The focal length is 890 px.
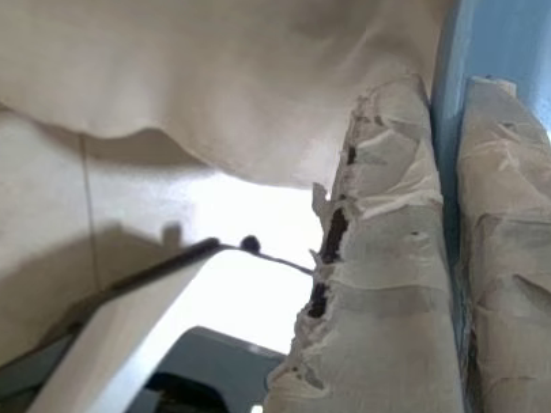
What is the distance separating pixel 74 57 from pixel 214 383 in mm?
397

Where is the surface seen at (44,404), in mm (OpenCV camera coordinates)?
(-230, 199, 931)

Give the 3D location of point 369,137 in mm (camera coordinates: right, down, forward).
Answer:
(13, -10, 124)

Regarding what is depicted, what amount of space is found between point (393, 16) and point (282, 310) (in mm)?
361

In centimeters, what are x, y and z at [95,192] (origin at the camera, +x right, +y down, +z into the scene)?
(-22.8, -2.0, 117.5)

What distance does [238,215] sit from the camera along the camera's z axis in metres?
1.236

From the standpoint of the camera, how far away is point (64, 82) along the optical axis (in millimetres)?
782

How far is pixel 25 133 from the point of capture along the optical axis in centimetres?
114.0

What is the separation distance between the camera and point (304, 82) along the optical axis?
2.624ft

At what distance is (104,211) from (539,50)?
1.058 metres

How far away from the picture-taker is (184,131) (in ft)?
2.801

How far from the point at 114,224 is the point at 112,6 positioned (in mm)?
493

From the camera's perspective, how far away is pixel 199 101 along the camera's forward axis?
0.816m

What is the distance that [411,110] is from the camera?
130 millimetres

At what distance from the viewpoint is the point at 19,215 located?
1.148 meters

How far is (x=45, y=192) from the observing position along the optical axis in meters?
1.156

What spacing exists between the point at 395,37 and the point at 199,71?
7.05 inches
